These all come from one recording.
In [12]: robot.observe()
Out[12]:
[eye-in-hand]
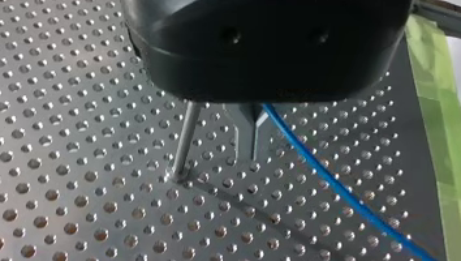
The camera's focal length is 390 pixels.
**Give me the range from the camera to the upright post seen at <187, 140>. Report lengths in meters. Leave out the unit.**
0.263

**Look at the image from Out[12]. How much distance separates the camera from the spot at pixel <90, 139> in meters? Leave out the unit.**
0.306

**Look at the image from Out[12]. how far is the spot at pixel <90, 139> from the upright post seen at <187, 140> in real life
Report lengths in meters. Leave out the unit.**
0.090

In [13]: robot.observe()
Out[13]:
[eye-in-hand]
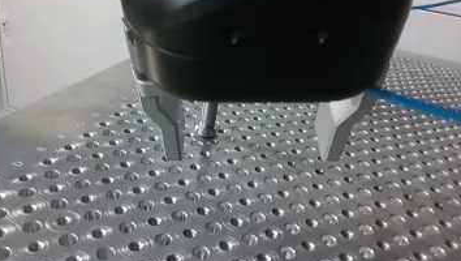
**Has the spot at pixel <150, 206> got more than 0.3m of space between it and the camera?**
no

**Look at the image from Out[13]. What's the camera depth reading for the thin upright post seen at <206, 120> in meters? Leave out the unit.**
0.296

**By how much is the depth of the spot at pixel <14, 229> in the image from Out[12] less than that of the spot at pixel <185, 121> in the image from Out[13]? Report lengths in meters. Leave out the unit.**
0.061

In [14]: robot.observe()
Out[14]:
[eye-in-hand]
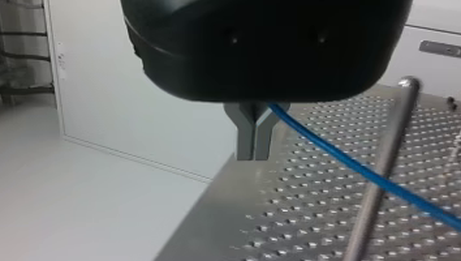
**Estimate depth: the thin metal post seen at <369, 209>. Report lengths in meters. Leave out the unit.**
0.246

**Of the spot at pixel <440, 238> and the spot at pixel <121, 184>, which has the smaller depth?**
spot at pixel <440, 238>

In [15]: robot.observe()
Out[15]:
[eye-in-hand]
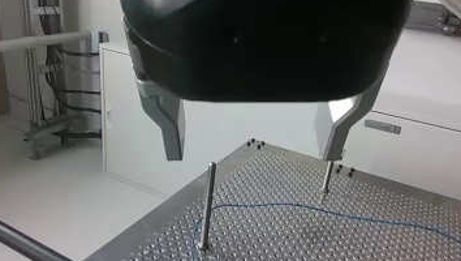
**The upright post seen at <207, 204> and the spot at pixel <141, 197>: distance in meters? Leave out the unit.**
1.412

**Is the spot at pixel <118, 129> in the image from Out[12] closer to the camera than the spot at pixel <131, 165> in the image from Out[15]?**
yes

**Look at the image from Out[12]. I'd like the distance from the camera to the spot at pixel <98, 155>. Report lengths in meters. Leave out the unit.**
0.303

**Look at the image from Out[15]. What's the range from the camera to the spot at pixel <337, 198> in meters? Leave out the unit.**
0.849

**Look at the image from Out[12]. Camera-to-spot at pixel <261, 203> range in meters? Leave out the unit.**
0.308

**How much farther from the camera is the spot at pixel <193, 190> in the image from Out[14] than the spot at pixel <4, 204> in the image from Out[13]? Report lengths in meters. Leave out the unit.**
1.261

